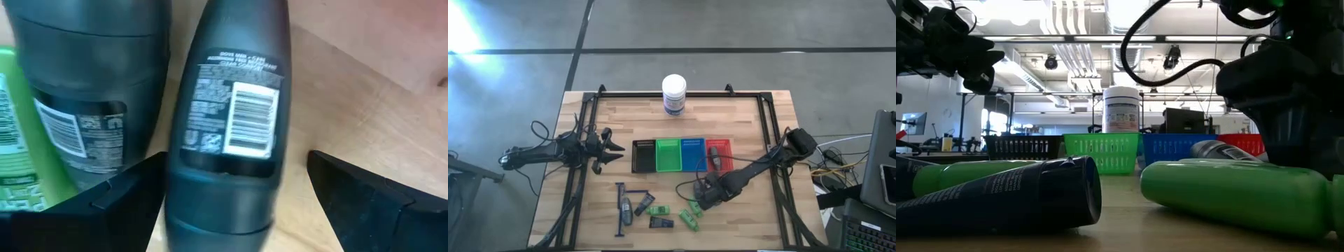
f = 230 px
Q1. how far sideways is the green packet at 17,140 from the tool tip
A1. The left/right displacement of the green packet at 17,140 relative to the tool tip is 9.4 cm left.

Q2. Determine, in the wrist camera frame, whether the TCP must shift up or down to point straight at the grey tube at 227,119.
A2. For the fingers to point right at the grey tube at 227,119, the wrist-cam view says move up.

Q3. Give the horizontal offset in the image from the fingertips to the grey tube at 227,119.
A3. The TCP must translate sideways to align with the grey tube at 227,119, by 0.9 cm left.

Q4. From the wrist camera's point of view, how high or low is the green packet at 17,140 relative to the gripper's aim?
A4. According to the wrist camera, the green packet at 17,140 sits relative to the claw's center line at 1.8 cm up.

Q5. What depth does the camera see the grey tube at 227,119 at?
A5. The depth at the grey tube at 227,119 is 6.8 cm.

